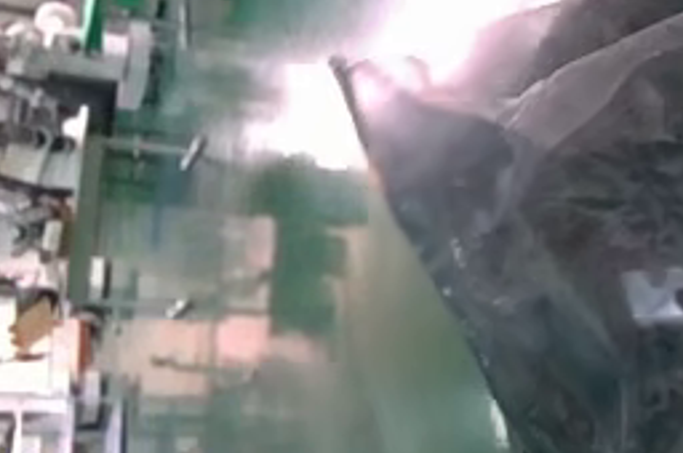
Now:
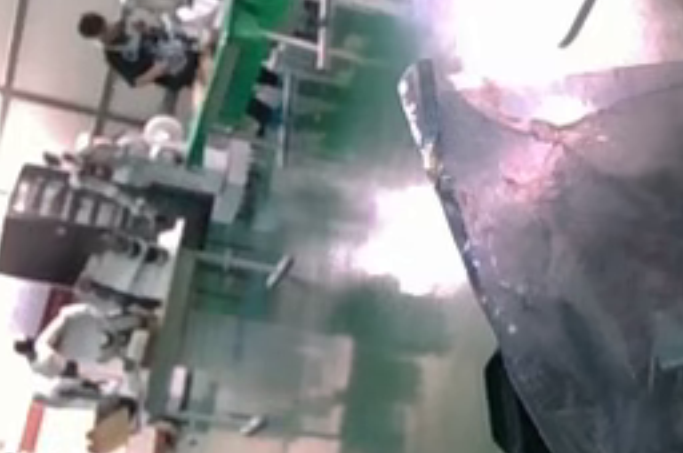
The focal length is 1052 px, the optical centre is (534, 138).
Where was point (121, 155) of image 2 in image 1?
[13, 45]
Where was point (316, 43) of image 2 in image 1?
out of view
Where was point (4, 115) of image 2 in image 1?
out of view
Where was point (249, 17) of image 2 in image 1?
out of view
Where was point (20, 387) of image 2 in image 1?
out of view
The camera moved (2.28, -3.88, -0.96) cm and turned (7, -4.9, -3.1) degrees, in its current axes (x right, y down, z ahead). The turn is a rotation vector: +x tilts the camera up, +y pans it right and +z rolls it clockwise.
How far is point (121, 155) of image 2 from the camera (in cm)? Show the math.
Match in image 1: (13, 45)
Lens distortion: small
Without the rotation = (13, 45) rotated by (-7, 4.9, 3.1) degrees = (125, 150)
Parallax in y = 150 − 155 = -5 px, too small to triangulate
Depth by eye ≈ 734.0 cm
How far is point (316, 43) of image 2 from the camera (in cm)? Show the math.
Match in image 1: out of view, so can't triangulate
Depth by eye ≈ 662.3 cm
